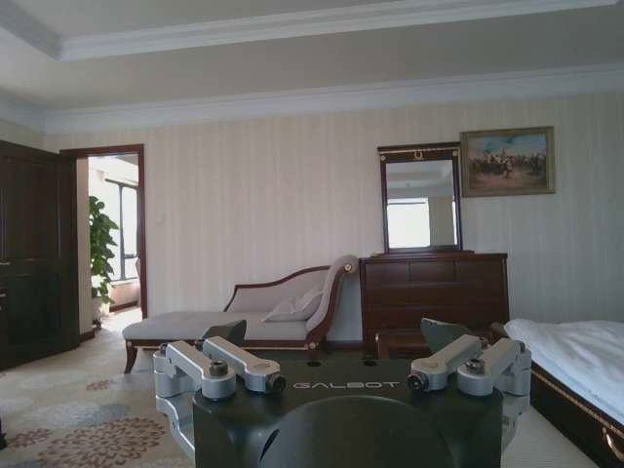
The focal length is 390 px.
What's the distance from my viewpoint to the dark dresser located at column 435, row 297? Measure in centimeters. Approximately 302.1 centimeters
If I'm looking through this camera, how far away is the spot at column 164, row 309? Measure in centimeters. Approximately 369.4 centimeters
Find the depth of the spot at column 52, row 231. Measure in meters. Approximately 3.575 meters
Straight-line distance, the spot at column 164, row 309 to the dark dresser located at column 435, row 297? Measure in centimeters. Approximately 249.4 centimeters
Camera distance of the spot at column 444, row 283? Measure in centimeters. Approximately 301.7 centimeters
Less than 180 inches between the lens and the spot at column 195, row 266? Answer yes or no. Yes
